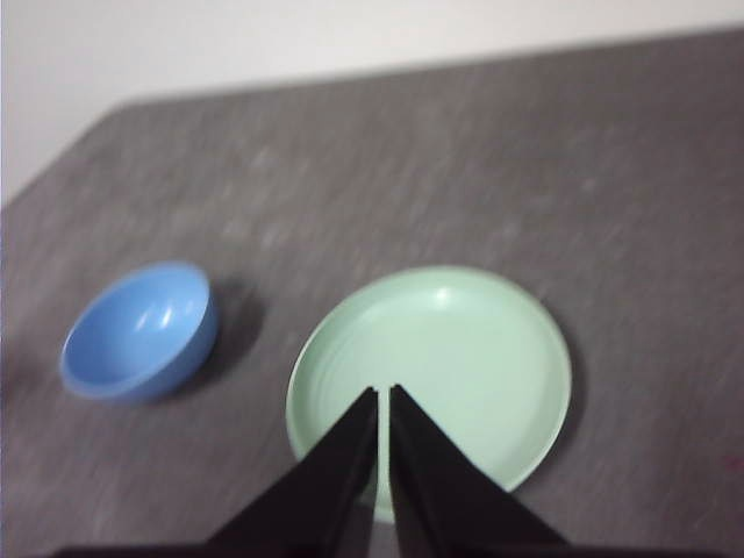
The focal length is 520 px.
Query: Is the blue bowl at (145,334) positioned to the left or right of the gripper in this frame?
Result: left
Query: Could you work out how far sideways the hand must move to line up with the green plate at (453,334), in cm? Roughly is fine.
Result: 6 right
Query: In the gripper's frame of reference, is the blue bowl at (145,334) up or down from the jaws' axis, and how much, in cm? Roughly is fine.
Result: 16 down
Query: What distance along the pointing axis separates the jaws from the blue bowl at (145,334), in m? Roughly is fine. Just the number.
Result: 0.34
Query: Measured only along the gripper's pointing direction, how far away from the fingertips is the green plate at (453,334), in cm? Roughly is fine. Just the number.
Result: 26
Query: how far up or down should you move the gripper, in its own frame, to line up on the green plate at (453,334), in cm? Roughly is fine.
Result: 12 down
